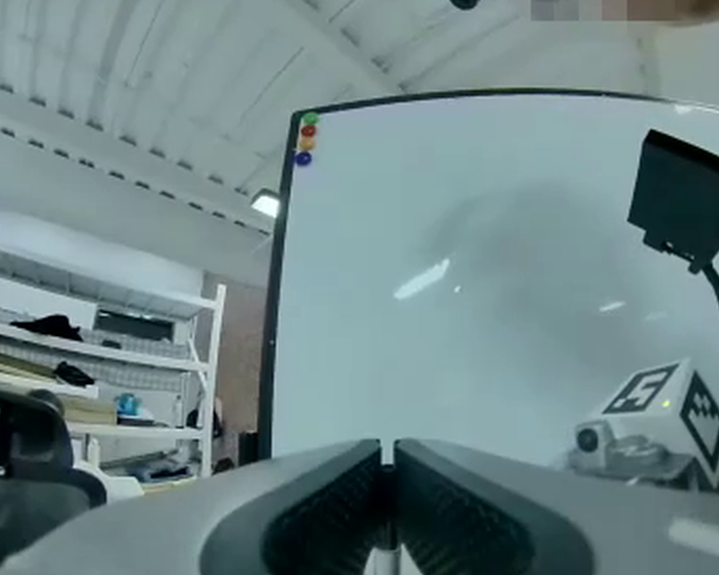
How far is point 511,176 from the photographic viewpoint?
0.41m

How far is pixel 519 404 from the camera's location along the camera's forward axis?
314 millimetres

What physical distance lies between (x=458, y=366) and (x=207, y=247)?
272.1 centimetres

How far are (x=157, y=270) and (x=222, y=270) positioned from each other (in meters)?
1.47

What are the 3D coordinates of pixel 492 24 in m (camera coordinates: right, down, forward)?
(0.617, -1.265, 1.160)

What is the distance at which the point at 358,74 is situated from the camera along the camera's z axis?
1.32 meters

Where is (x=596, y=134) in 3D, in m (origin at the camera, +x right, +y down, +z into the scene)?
(0.382, -0.248, 0.402)

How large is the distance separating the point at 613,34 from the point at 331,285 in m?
1.96

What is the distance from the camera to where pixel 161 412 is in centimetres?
201.2

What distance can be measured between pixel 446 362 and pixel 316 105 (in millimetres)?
1752

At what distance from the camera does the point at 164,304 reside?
6.113ft

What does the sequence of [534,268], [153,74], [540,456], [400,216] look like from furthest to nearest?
1. [153,74]
2. [400,216]
3. [534,268]
4. [540,456]

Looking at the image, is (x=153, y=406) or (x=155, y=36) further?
(x=153, y=406)

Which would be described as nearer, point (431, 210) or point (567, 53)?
point (431, 210)

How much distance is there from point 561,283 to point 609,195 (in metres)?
0.17

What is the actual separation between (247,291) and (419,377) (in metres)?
4.66

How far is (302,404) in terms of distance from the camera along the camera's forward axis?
358mm

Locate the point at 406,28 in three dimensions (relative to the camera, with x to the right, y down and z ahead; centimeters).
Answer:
(20.7, -123.5, 123.0)

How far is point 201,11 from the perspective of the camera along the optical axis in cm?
108.6

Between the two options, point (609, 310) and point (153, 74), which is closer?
point (609, 310)

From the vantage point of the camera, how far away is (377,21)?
3.964 feet

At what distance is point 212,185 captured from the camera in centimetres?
222.9

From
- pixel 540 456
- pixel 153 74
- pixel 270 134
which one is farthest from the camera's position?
pixel 270 134
